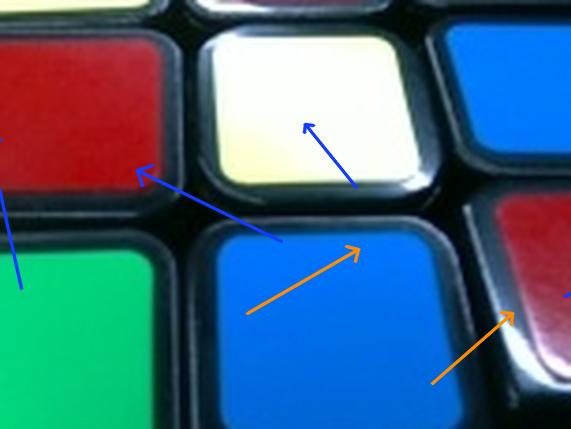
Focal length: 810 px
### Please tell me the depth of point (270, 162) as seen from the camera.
Approximately 0.070 m

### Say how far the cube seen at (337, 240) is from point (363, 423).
Approximately 0.015 m

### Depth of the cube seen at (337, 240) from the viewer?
Approximately 0.066 m

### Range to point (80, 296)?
Approximately 0.062 m

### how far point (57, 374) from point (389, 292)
Approximately 0.026 m

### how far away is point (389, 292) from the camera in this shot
Approximately 0.064 m

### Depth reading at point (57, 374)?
Approximately 0.058 m

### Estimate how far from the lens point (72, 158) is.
Approximately 0.068 m

